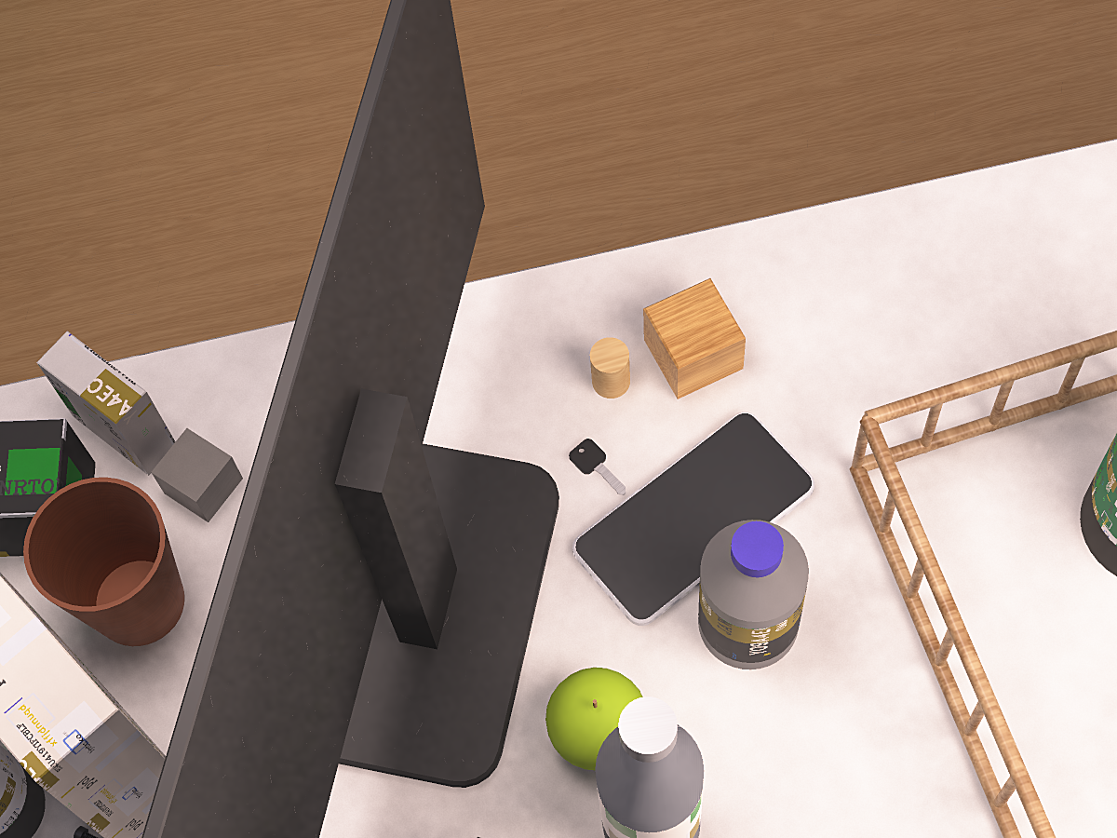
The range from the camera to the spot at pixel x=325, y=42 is 2.6 m.
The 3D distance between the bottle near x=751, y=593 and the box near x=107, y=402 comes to 0.4 m.
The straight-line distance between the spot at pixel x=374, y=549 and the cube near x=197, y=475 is 0.2 m.
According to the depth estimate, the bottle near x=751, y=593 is 1.2 m from the camera.
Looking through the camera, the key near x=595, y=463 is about 1.3 m away.
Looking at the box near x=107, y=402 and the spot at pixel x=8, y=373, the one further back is the spot at pixel x=8, y=373.
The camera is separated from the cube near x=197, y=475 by 1.3 m.
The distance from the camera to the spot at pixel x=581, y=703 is 1.2 m.
